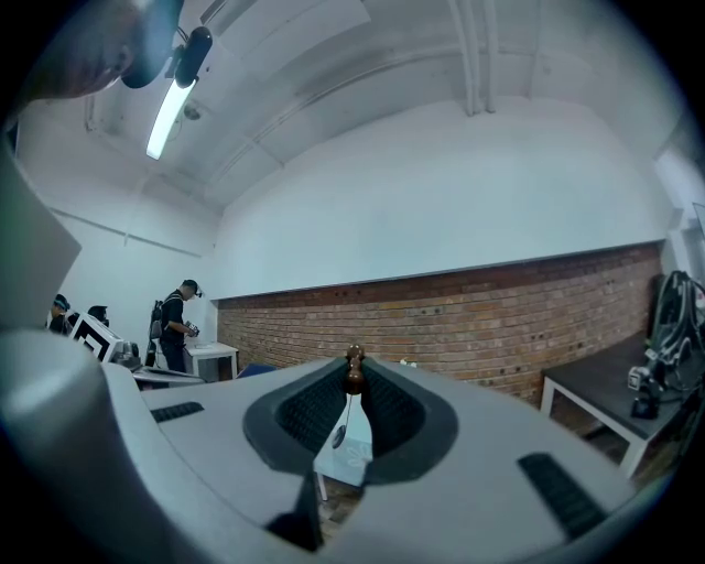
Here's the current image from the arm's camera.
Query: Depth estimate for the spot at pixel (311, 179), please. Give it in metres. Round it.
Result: 1.5 m
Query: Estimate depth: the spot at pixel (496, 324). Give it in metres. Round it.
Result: 0.8 m
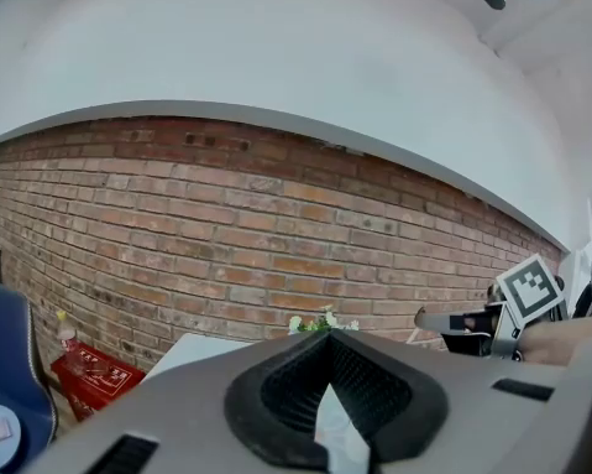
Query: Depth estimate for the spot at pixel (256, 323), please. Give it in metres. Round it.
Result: 0.6 m
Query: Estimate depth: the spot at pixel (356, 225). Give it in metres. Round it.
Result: 0.6 m
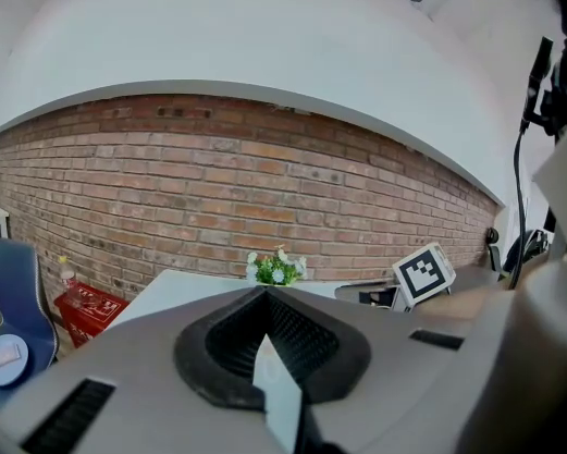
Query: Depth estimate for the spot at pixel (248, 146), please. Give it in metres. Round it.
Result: 0.5 m
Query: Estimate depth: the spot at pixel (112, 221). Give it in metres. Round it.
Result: 0.5 m
